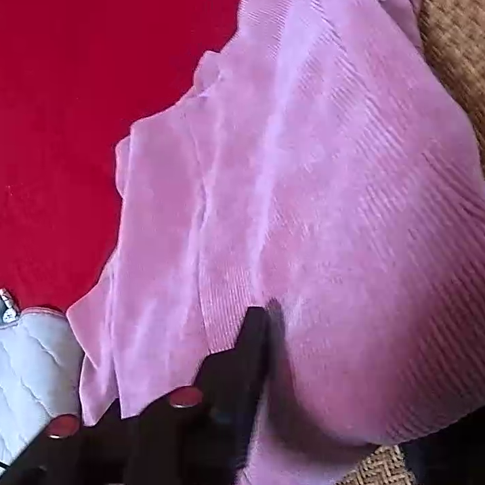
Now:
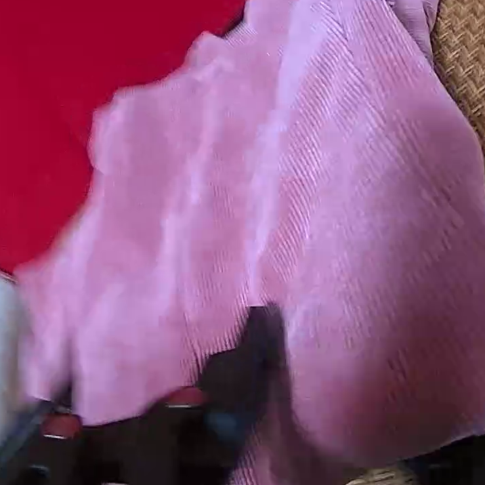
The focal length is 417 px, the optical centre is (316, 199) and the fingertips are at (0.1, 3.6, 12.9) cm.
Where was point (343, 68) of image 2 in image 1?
[336, 63]
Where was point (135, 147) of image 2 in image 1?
[153, 170]
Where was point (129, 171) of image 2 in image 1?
[150, 195]
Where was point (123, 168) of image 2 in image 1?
[145, 192]
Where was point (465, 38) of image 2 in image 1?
[456, 17]
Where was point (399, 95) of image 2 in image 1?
[390, 83]
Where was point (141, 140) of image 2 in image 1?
[159, 163]
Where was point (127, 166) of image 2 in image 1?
[148, 190]
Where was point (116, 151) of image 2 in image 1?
[137, 177]
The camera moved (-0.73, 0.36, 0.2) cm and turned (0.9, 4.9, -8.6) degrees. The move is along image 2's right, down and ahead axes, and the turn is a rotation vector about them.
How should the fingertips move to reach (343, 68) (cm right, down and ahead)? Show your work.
In image 1: (336, 63)
Lens distortion: small
Without the rotation = (336, 63) rotated by (-0.9, -4.9, 8.6) degrees = (320, 72)
Disparity in x = 320 - 343 = -23 px
Pixels from centre = 320 - 316 = 4 px
Depth = (focal length * move right - pixels from centre * move ahead) / disparity = (417 * (-0.73) - 4 * 0.2) / (-23) = (-304.41 - 0.8) / (-23) = -305.21 / (-23) = 13.3 cm
Right of the camera ≈ 0.9 cm
Down from the camera ≈ -4.4 cm
Offset = (right, down, depth) - fingertips = (0.9, -4.4, 13.3) - (0.1, 3.6, 12.9) = (0.8, -8.0, 0.4) cm
Between the fingers? no
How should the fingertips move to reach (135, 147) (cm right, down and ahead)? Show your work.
In image 1: (153, 170)
Lens distortion: too large to triangulate
Depth by eye ≈ 23.0 cm
Right of the camera ≈ -10.8 cm
Down from the camera ≈ -3.1 cm
Offset = (right, down, depth) - fingertips = (-10.8, -3.1, 23.0) - (0.1, 3.6, 12.9) = (-10.9, -6.7, 10.1) cm
Between the fingers? no
